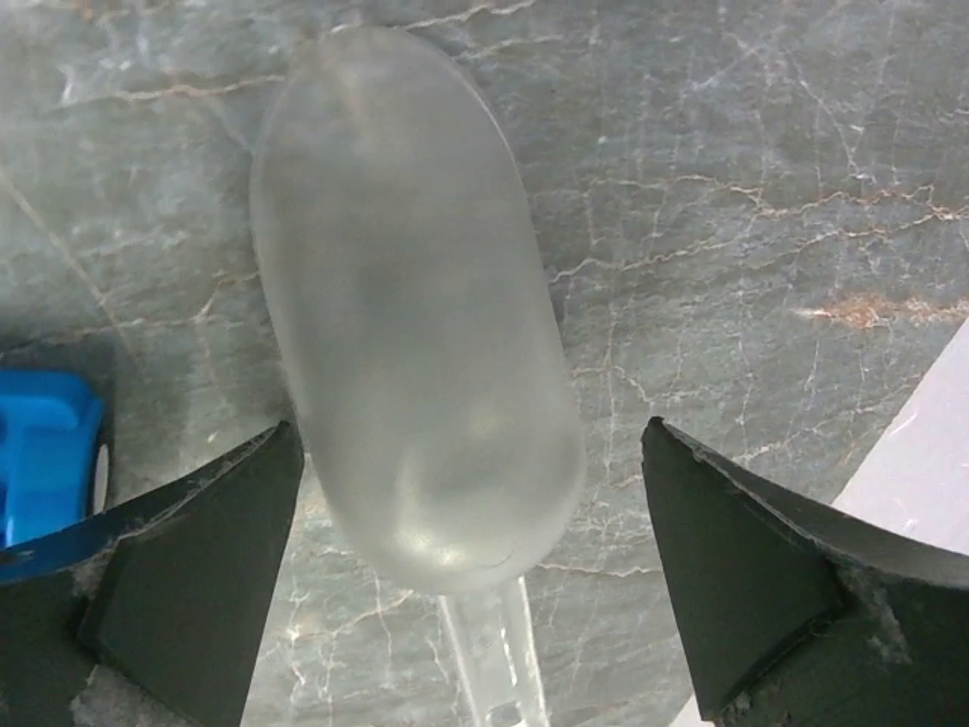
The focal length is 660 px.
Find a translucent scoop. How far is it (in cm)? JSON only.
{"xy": [391, 220], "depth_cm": 13.0}
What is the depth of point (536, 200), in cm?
14.0
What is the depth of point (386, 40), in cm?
11.6
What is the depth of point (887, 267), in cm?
18.3
